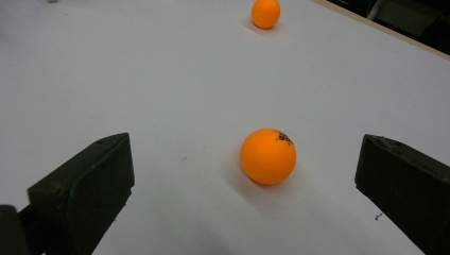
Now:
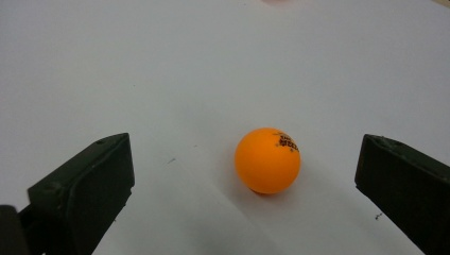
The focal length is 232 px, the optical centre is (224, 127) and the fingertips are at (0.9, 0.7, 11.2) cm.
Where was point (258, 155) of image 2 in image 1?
[261, 148]
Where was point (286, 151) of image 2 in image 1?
[284, 144]
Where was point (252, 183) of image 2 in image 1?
[255, 173]
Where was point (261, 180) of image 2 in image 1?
[264, 169]
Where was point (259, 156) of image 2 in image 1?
[262, 149]
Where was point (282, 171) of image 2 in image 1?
[281, 161]
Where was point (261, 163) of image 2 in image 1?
[264, 154]
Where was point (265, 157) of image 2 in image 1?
[267, 149]
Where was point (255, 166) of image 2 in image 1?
[258, 157]
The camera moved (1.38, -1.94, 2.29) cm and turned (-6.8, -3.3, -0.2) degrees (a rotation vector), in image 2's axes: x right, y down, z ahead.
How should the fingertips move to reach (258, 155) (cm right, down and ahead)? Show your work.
Match in image 1: (261, 148)
Lens distortion: small
With the camera's turn undone = (261, 148) rotated by (6.8, 3.3, 0.2) degrees = (275, 121)
Disparity in y = 121 − 155 = -34 px
Pixels from centre = 121 − 127 = -6 px
Depth = (focal length × move down − pixels from centre × move ahead) ÷ disparity = (232 × (-1.94) − (-6) × 2.29) ÷ (-34) = (-450.08 − (-13.74)) ÷ (-34) = -436.34 ÷ (-34) = 12.8 cm
Right of the camera = (x − centre x) × depth ÷ focal length = (258 − 224) × 12.8 ÷ 232 = 1.9 cm
Down from the camera = (y − centre y) × depth ÷ focal length = (155 − 127) × 12.8 ÷ 232 = 1.5 cm
Offset = (right, down, depth) − fingertips = (1.9, 1.5, 12.8) − (0.9, 0.7, 11.2) = (1.0, 0.8, 1.6) cm
Between the fingers? maybe
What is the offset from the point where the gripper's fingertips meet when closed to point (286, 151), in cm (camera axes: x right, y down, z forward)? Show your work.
Match in image 1: (284, 144)
Lens distortion: small
With the camera's turn undone = (284, 144) rotated by (6.8, 3.3, 0.2) degrees = (298, 117)
Disparity in y = 117 − 151 = -34 px
Pixels from centre = 117 − 127 = -10 px
Depth = (focal length × move down − pixels from centre × move ahead) ÷ disparity = (232 × (-1.94) − (-10) × 2.29) ÷ (-34) = (-450.08 − (-22.9)) ÷ (-34) = -427.18 ÷ (-34) = 12.6 cm
Right of the camera = (x − centre x) × depth ÷ focal length = (286 − 224) × 12.6 ÷ 232 = 3.4 cm
Down from the camera = (y − centre y) × depth ÷ focal length = (151 − 127) × 12.6 ÷ 232 = 1.3 cm
Offset = (right, down, depth) − fingertips = (3.4, 1.3, 12.6) − (0.9, 0.7, 11.2) = (2.5, 0.6, 1.4) cm
Between the fingers? maybe
